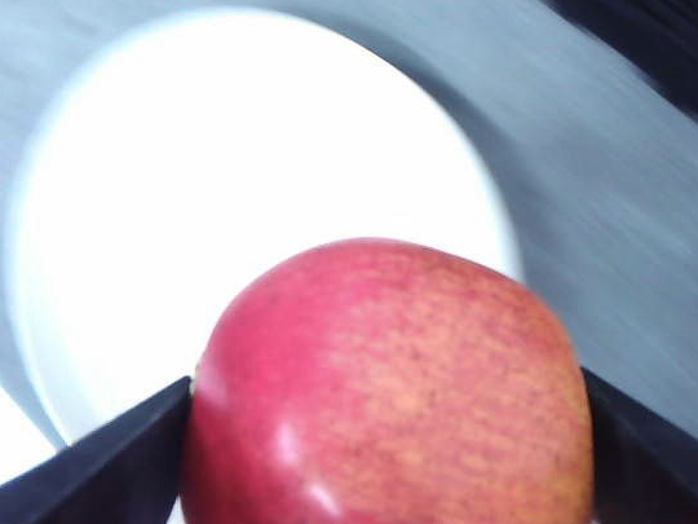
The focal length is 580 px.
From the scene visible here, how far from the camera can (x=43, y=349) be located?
24.5 centimetres

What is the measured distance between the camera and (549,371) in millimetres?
91

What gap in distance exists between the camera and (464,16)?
0.714ft

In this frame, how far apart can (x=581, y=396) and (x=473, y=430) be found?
22 millimetres

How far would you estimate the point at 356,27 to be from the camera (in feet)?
0.745

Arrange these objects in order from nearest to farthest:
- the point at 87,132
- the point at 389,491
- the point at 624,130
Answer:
the point at 389,491 → the point at 624,130 → the point at 87,132

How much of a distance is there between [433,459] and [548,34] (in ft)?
0.597

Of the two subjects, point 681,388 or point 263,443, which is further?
point 681,388

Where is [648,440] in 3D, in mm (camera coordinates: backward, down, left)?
(-83, 26, -43)

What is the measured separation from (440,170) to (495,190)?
0.085 feet

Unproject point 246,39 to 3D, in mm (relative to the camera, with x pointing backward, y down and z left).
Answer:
(-217, -82, 38)

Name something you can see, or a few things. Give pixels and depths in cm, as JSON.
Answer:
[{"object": "white plate", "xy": [216, 190], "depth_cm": 24.2}]

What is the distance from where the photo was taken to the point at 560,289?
0.216 metres

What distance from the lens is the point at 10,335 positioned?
27.7 centimetres

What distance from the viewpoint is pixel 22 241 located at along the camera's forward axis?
0.796 feet

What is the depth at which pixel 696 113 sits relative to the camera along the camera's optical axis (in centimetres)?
20.1

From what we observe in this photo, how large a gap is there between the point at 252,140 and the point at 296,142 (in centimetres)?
1.8

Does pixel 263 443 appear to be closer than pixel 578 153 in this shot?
Yes
